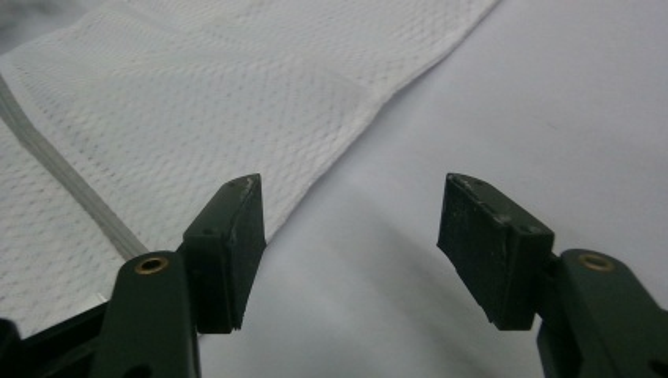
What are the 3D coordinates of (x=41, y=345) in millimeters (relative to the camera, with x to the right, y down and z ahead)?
(-53, 28, 62)

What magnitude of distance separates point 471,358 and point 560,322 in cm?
5.2

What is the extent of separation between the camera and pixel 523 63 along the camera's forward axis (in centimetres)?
17.0

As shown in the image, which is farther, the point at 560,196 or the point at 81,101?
the point at 81,101

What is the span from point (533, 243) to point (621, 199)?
0.086m

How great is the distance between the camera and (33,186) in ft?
0.653

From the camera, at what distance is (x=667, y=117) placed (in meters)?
0.139

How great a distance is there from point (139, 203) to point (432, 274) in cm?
14.7

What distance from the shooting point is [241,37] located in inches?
9.23

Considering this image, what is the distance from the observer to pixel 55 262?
16.6 cm

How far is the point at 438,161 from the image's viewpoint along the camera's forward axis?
0.151 meters

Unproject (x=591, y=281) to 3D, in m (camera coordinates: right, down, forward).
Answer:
(0.048, 0.017, 0.063)

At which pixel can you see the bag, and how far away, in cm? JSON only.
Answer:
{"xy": [205, 101], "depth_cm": 20.7}

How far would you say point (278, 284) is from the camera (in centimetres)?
13.7

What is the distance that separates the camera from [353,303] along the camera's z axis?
12.7 cm

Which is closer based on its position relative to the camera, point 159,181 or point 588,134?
point 588,134

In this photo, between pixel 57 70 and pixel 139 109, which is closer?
pixel 139 109

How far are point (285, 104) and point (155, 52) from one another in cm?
13.3
